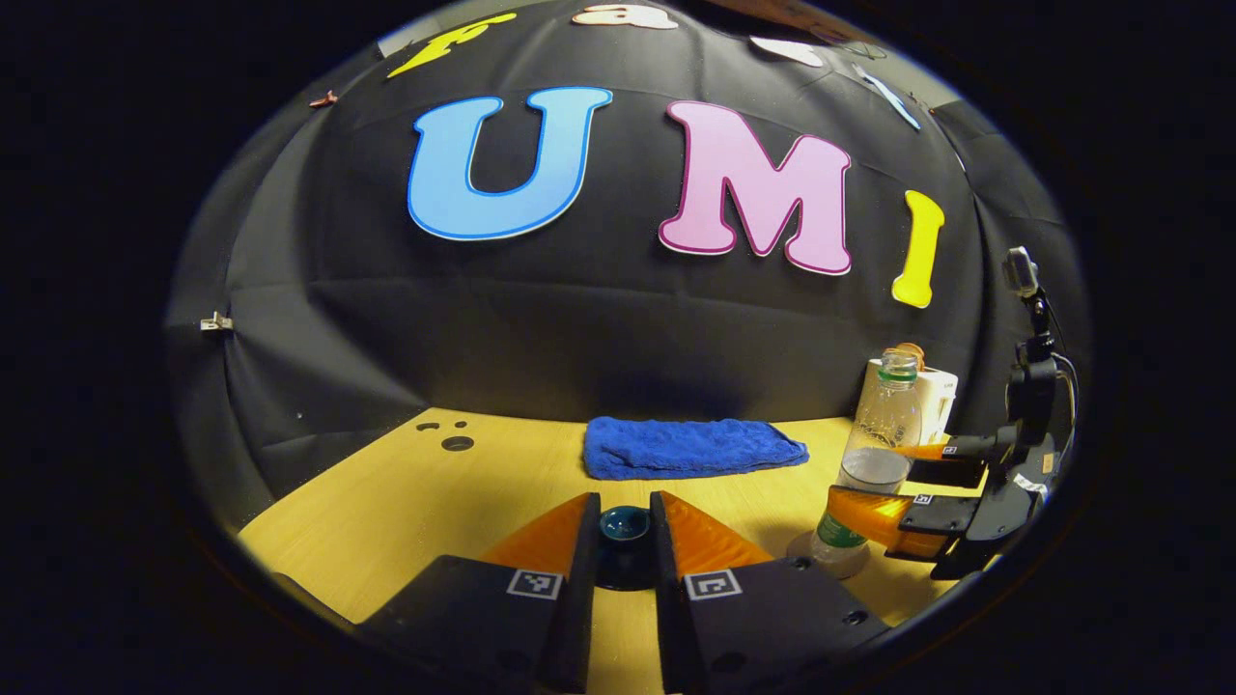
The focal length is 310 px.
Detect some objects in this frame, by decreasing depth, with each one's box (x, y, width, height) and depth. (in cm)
1. blue cloth: [583, 417, 226, 63], 41.0 cm
2. pink letter M: [660, 101, 191, 174], 35.6 cm
3. blue letter U: [407, 87, 205, 153], 34.4 cm

